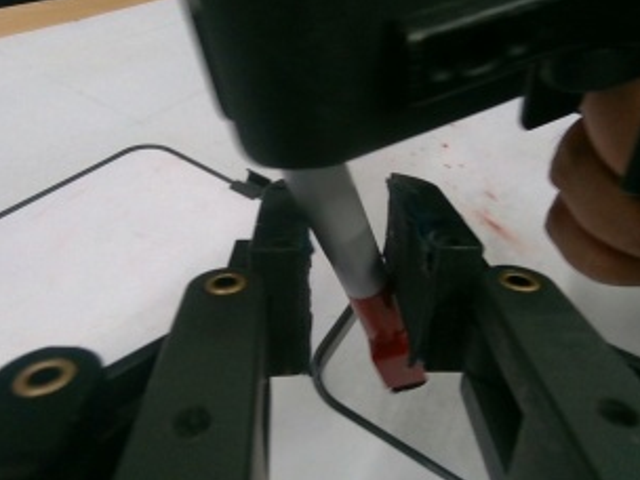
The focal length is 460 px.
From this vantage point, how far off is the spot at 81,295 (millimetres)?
Close to 187 millimetres.

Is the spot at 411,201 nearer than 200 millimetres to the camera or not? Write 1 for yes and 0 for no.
1

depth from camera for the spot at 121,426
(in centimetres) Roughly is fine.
6 centimetres, roughly.

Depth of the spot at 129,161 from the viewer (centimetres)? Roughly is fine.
26 centimetres from the camera.

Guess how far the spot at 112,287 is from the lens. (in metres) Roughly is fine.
I'd estimate 0.19 metres.

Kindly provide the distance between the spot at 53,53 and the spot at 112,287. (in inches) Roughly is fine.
I'd say 10 inches.

